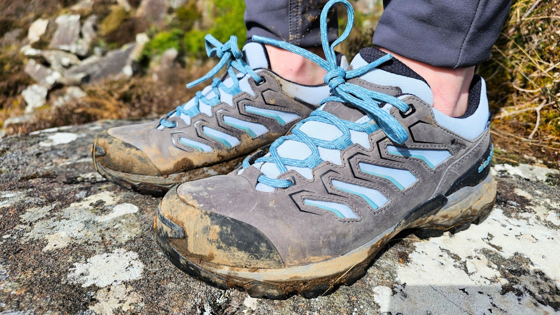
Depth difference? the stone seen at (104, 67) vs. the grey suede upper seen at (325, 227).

1326 mm

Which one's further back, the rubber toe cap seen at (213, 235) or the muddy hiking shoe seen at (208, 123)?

the muddy hiking shoe

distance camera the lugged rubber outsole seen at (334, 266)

248 mm

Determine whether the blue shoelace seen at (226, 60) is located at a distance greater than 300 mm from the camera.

yes

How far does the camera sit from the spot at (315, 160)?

260 mm

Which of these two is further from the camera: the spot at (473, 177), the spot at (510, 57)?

the spot at (510, 57)

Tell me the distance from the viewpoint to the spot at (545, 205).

333 mm

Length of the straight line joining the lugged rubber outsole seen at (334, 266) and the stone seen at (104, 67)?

1571 mm

